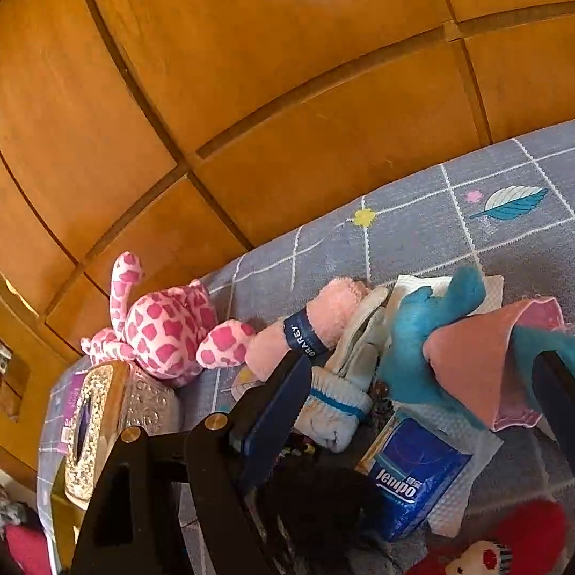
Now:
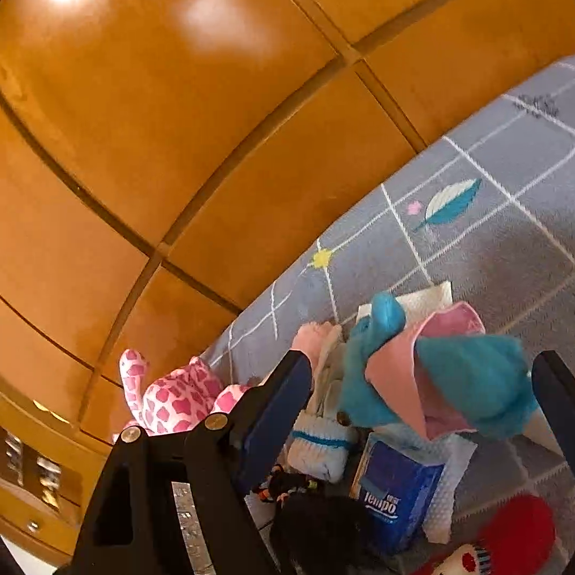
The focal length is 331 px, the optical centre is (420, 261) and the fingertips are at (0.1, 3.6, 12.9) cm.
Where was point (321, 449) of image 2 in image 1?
[334, 413]
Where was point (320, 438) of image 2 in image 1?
[337, 401]
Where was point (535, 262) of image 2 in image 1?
out of view
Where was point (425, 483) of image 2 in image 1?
[453, 471]
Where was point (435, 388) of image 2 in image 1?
[518, 380]
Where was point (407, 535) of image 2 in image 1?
[415, 522]
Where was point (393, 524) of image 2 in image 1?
[406, 509]
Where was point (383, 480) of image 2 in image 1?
[406, 460]
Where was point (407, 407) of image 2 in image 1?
[474, 393]
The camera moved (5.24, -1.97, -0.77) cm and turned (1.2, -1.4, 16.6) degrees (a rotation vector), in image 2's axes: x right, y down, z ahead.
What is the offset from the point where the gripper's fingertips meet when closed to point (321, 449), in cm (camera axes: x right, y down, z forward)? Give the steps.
Same point in image 1: (334, 413)
Lens distortion: too large to triangulate
Estimated depth ~ 20.7 cm
Right of the camera ~ -7.3 cm
Down from the camera ~ 13.8 cm
Offset = (right, down, depth) - fingertips = (-7.3, 13.8, 20.7) - (0.1, 3.6, 12.9) = (-7.4, 10.2, 7.8) cm
Would closing now pinch that exact spot? no
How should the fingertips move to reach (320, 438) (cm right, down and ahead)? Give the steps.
Same point in image 1: (337, 401)
Lens distortion: too large to triangulate
Estimated depth ~ 21.0 cm
Right of the camera ~ -7.3 cm
Down from the camera ~ 13.0 cm
Offset = (right, down, depth) - fingertips = (-7.3, 13.0, 21.0) - (0.1, 3.6, 12.9) = (-7.4, 9.4, 8.1) cm
Would closing now pinch that exact spot? no
